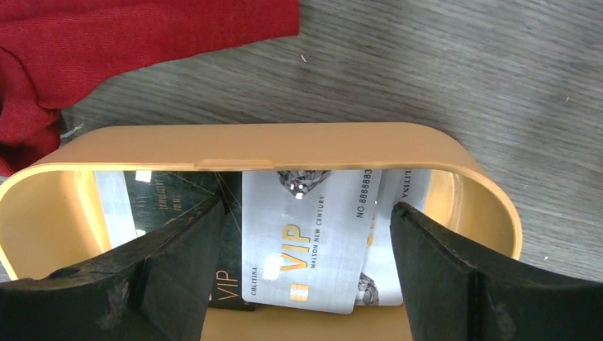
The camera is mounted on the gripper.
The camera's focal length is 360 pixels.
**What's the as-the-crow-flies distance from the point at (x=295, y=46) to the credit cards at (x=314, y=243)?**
8.4cm

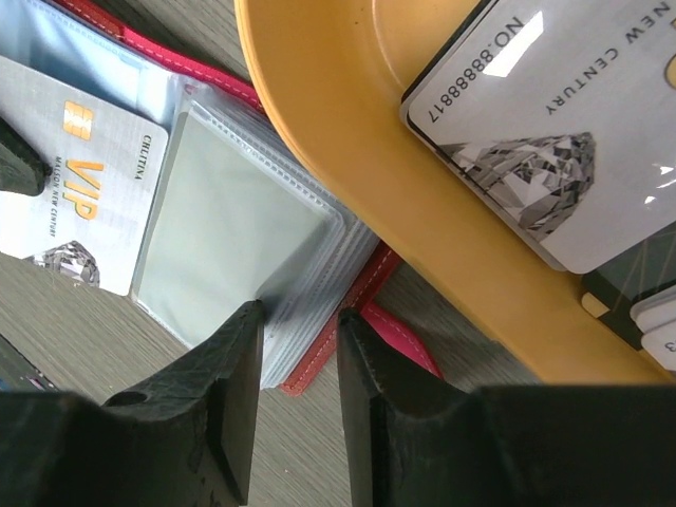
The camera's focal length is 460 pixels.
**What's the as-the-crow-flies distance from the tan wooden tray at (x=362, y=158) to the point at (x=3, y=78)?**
11.7cm

